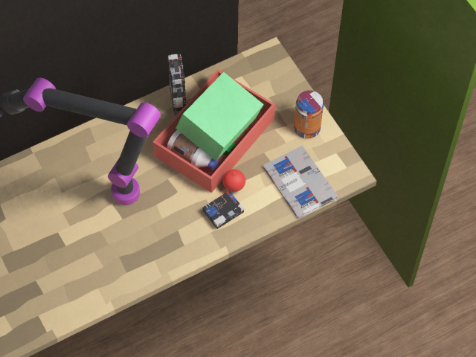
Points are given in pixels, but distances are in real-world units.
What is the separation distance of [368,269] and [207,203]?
1.109m

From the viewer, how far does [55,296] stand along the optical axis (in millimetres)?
3360

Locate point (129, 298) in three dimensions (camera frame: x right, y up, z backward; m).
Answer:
(-0.286, -0.315, -3.359)

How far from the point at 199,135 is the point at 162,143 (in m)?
0.149

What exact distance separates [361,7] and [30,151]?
1.043 m

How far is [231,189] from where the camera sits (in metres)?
3.487

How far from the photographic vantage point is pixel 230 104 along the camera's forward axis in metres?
3.490

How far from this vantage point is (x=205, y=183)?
11.470ft

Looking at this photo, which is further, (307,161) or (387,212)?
(387,212)

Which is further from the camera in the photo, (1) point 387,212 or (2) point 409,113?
(1) point 387,212

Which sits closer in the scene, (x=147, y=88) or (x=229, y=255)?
(x=229, y=255)

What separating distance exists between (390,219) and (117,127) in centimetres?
111.3

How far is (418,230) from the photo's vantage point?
409.3cm

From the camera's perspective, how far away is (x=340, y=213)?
179.10 inches

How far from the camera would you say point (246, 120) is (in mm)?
3482

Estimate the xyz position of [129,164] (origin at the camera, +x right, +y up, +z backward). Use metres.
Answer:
(-0.282, 0.036, -3.310)

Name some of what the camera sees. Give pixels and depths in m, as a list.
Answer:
- box (219,116): 3.465 m

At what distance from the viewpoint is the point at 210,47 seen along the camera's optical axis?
4.124 metres
